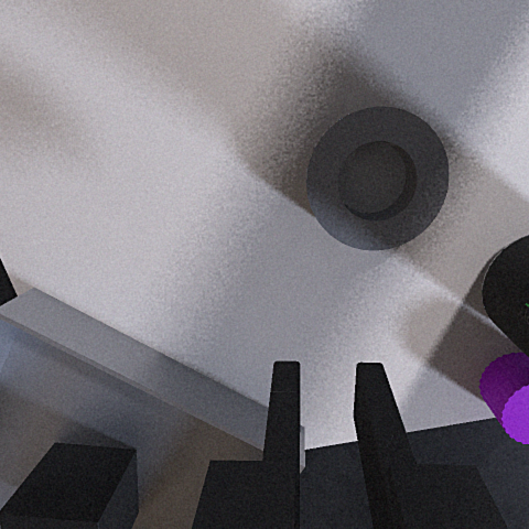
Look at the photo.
Query: How deep is the tray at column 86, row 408 relative to the fingertips, in the gripper's pointing direction? No need to be exact. Spell it out.
Result: six centimetres
Query: For the gripper to line up with the roll of tape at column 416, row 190, what vertical move in the gripper's own frame is needed? No need to be exact. Spell it out.
Result: up six centimetres
Query: Which way is the cap from the gripper, left or right?
Result: right
Query: The tray — how much sideways and how much up or down to line up? No need to be exact. Spell it out.
Result: left twelve centimetres, down six centimetres
Query: which direction should the robot hand go, and how much, to face the block straight on
No need to be exact. Spell it out.
Result: left twelve centimetres, down eight centimetres
